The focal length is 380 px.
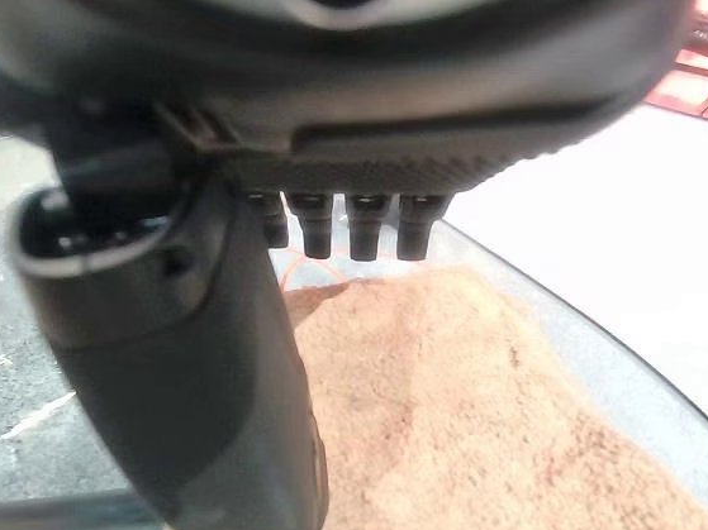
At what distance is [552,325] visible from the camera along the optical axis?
25.3cm

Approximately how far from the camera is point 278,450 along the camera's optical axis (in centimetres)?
6.4

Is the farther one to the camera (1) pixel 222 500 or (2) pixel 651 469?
(2) pixel 651 469

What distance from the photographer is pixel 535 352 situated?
232 mm

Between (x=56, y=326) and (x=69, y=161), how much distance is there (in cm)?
2.0

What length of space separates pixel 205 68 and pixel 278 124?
0.011 meters

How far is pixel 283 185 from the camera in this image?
7.3 centimetres

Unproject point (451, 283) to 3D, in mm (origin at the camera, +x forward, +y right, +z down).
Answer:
(269, 67, 13)

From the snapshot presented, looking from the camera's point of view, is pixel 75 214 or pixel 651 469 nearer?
pixel 75 214

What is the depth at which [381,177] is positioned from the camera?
7.5 centimetres

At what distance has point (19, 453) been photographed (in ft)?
0.570

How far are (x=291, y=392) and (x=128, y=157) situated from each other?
4.4 cm

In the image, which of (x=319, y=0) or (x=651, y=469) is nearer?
(x=319, y=0)

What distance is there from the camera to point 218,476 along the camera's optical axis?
0.058 metres

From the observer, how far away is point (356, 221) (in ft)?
0.472

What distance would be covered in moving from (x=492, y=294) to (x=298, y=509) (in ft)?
0.725

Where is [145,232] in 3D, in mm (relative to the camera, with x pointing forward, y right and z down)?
(45, -25, -4)

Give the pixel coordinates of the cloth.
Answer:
(464, 412)
